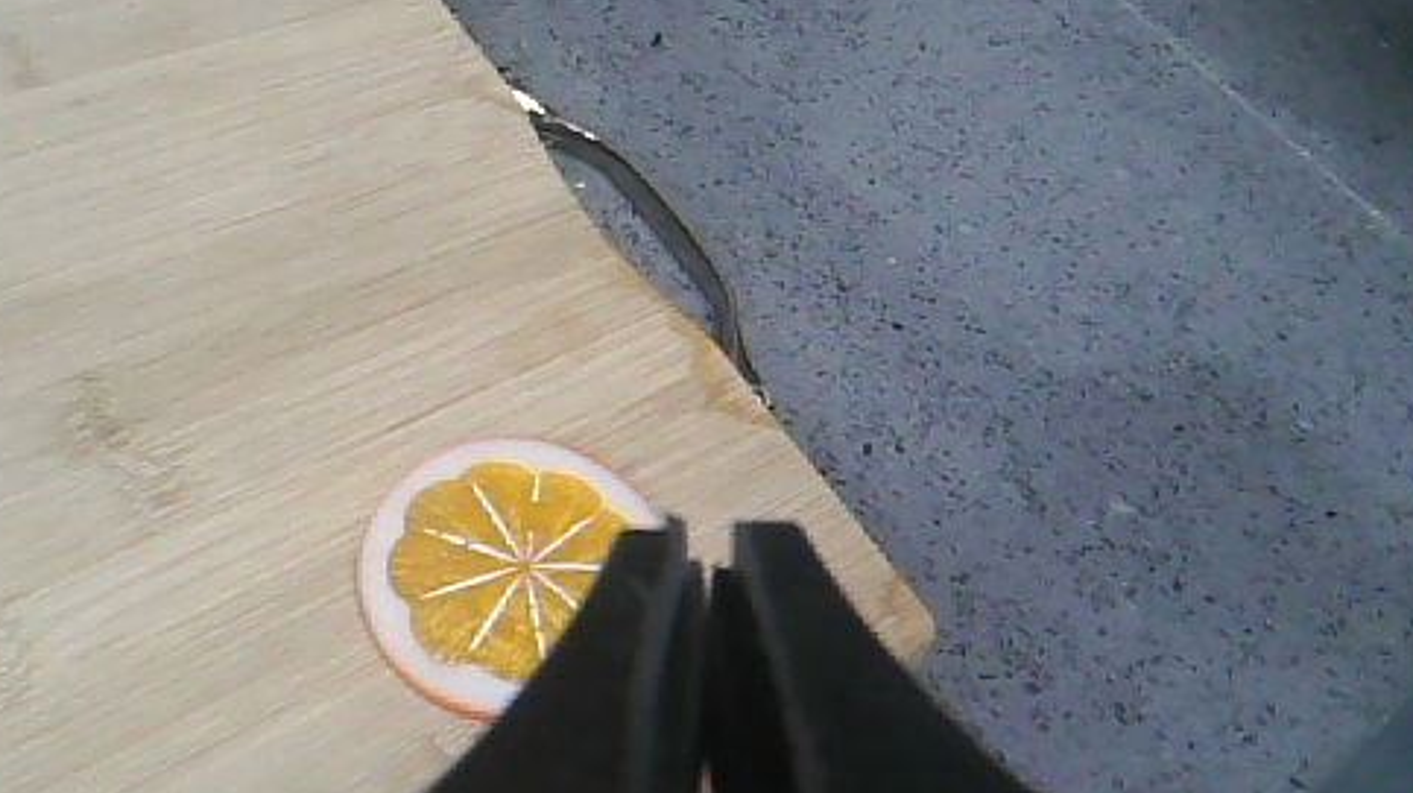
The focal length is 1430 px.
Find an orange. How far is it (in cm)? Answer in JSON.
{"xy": [487, 542], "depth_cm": 26.8}
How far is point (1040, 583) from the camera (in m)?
0.315
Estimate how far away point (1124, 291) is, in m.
0.378
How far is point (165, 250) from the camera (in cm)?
29.9
